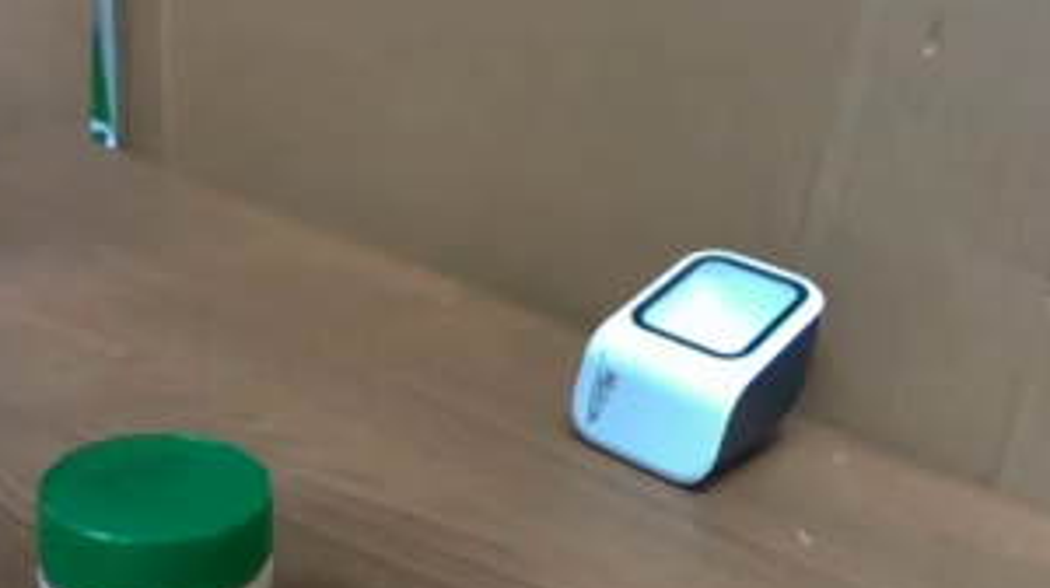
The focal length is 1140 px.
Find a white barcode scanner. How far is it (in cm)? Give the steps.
Position in the image: (694, 362)
Opposite edges: (608, 320), (792, 404)
Size in pixels = sqrt((792 - 608)^2 + (404 - 320)^2) = 202 px
Physical size ≈ 10.9 cm
Depth = focal length * physical size / size in pixels = 1140 * 10.9 / 202 = 61.5 cm
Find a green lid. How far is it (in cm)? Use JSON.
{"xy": [152, 498], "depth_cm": 33.0}
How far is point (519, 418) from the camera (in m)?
0.618
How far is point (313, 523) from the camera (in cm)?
49.0
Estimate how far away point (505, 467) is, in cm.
56.4
